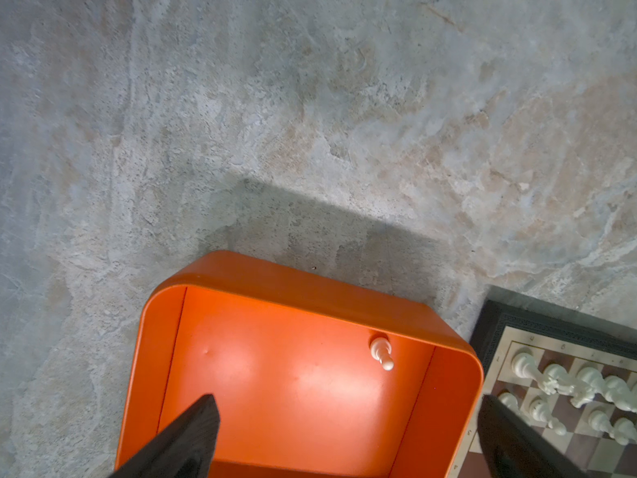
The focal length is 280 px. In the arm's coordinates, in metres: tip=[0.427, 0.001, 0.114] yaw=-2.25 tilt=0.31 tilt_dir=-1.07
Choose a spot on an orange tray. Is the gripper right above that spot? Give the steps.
Orange tray: pixel (300, 279)
Spot straight below the gripper: (326, 299)
Error right in the image ≈ -0.017 m
Error up in the image ≈ 0.020 m
Image right, in the arm's axes = (cos(yaw), sin(yaw)) = (cos(-2.25), sin(-2.25)) = (-0.628, -0.778)
Image up, in the arm's axes = (-sin(yaw), cos(yaw)) = (0.778, -0.628)
Move = error right * image right + error up * image up = -0.017 * (-0.628, -0.778) + 0.020 * (0.778, -0.628) = (0.026, 0.001) m
Target = tip + move = (0.427, 0.001) + (0.026, 0.001) = (0.453, 0.002) m
Distance to move = sqrt(0.026^2 + 0.001^2) = 0.026 m
Lined up (within 0.02 m)? 0.026 >= 0.02, so no
